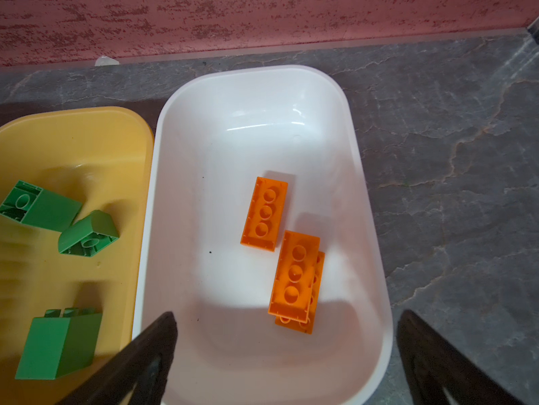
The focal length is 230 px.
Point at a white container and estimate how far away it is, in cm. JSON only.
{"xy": [230, 350], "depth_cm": 19.1}
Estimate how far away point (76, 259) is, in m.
0.22
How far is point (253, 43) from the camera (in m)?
0.33
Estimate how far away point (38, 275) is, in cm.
21.9
